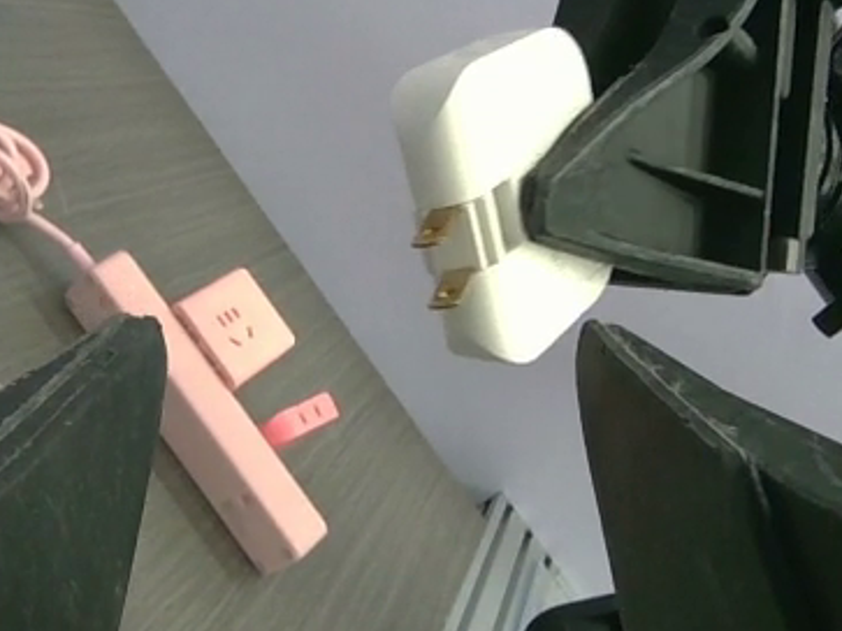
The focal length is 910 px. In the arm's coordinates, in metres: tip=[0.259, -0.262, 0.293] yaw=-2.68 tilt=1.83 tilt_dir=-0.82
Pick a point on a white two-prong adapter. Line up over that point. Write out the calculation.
White two-prong adapter: at (476, 112)
Going straight down, the gripper lands: below the image
Error right in the image ≈ -0.005 m
Error up in the image ≈ 0.040 m
Image right, in the arm's axes = (cos(yaw), sin(yaw)) = (cos(-2.68), sin(-2.68)) = (-0.895, -0.445)
Image up, in the arm's axes = (-sin(yaw), cos(yaw)) = (0.445, -0.895)
Move = error right × image right + error up × image up = -0.005 × (-0.895, -0.445) + 0.040 × (0.445, -0.895) = (0.022, -0.034) m
Goal = tip + move = (0.259, -0.262) + (0.022, -0.034) = (0.281, -0.296) m
Length of the move = √(0.022² + (-0.034)²) = 0.040 m
Lined up already (within 0.02 m)? 0.040 ≥ 0.02, so no
